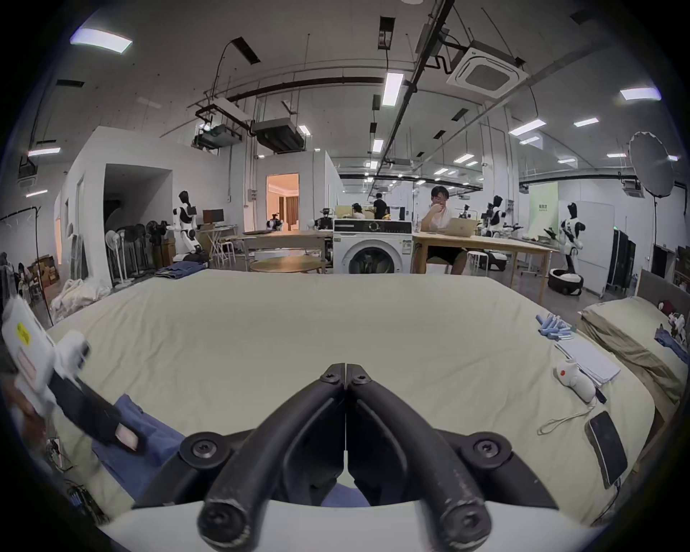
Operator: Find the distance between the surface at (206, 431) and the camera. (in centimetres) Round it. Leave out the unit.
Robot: 19
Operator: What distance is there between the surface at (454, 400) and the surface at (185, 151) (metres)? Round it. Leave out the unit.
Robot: 6.35
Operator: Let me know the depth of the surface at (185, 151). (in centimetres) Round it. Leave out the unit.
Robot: 350
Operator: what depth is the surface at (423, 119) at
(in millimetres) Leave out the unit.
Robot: 6220
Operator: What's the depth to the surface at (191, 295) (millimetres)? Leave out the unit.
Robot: 676
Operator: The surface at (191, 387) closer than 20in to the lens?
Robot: Yes.
